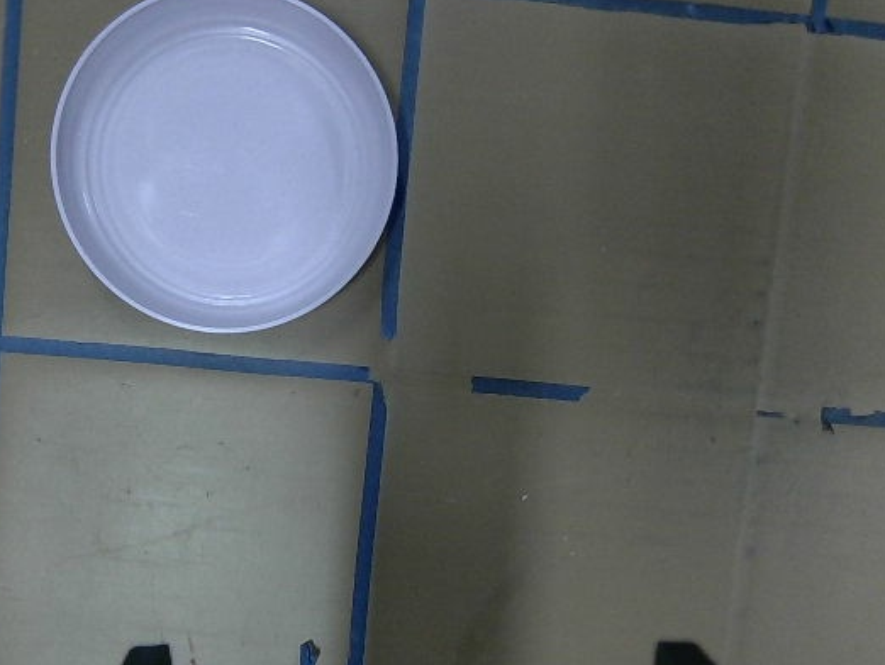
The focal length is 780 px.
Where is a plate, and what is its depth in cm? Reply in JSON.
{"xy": [226, 146], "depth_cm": 47.3}
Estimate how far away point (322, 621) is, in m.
0.500
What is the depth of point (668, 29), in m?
0.477
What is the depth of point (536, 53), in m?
0.476
